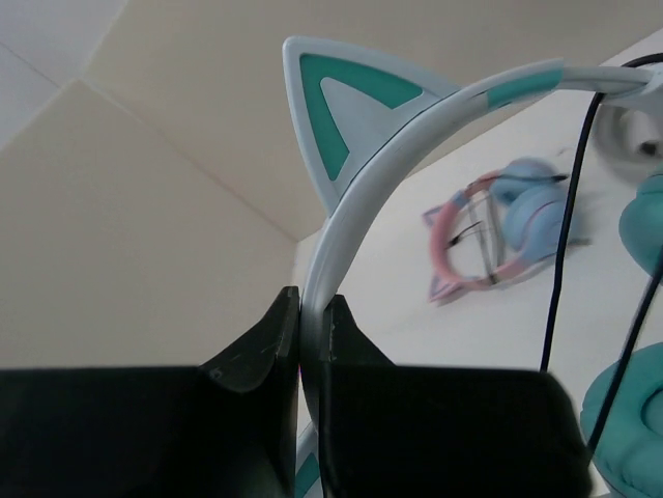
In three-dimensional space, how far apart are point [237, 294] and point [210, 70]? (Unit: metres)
~0.397 m
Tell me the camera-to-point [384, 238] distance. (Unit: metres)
~0.763 m
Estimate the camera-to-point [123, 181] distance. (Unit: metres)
~0.691 m
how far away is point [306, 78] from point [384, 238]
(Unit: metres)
~0.655 m
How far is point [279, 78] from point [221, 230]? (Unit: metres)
~0.311 m
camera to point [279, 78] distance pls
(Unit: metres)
~0.679 m
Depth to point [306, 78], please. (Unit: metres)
~0.117 m
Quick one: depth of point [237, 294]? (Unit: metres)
~0.776 m
